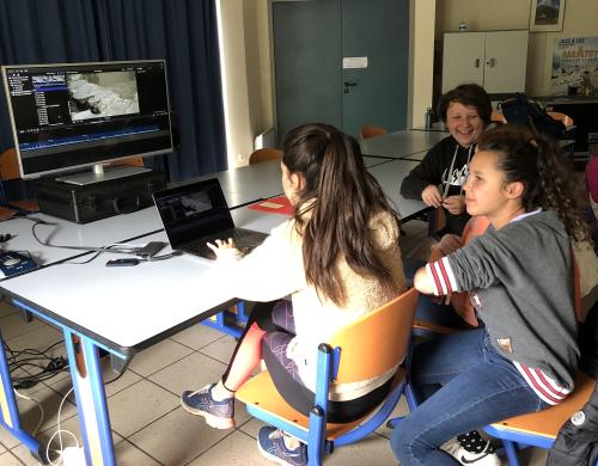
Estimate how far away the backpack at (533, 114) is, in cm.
300.6
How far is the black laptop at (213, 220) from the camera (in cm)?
185.8
